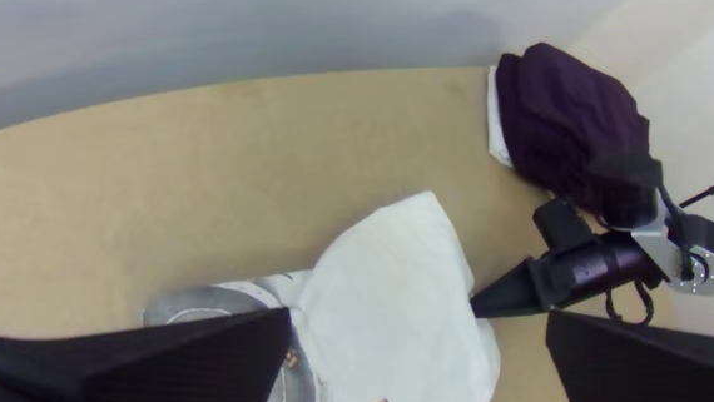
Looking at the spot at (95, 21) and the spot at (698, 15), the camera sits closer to the spot at (95, 21).
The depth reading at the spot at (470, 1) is 675mm.
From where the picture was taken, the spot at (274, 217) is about 399mm away.
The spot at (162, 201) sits 358mm from the camera.
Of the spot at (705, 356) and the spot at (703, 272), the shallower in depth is the spot at (705, 356).
